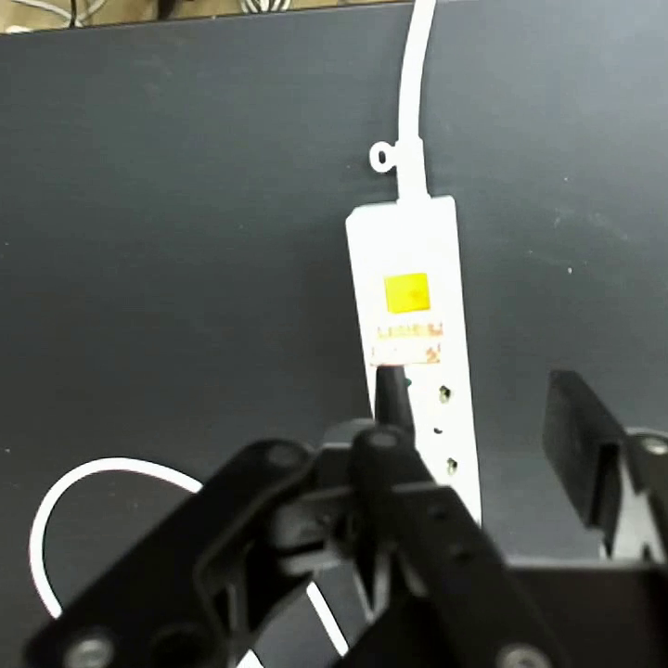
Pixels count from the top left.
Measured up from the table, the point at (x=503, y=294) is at 0.0cm.
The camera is 35.1cm above the table.
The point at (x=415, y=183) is 2.6cm above the table.
